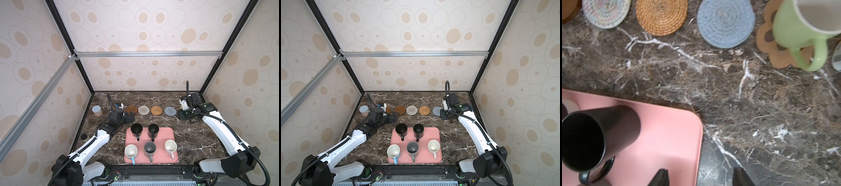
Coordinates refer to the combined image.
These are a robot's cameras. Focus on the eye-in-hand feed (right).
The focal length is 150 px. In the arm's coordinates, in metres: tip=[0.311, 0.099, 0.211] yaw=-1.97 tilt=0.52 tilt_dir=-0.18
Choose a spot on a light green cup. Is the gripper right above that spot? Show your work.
Light green cup: pixel (796, 23)
Going straight down, the gripper lands at: (712, 121)
Gap right in the picture ~ 0.107 m
Gap up in the picture ~ 0.130 m
Picture right, in the arm's axes = (cos(yaw), sin(yaw)) = (cos(-1.97), sin(-1.97)) = (-0.389, -0.921)
Picture up, in the arm's axes = (-sin(yaw), cos(yaw)) = (0.921, -0.389)
Move = gap right * picture right + gap up * picture up = 0.107 * (-0.389, -0.921) + 0.130 * (0.921, -0.389) = (0.078, -0.149) m
Target = tip + move = (0.311, 0.099) + (0.078, -0.149) = (0.389, -0.050) m
Distance to move = sqrt(0.078**2 + (-0.149)**2) = 0.168 m
Lined up (within 0.02 m)? 0.168 >= 0.02, so no
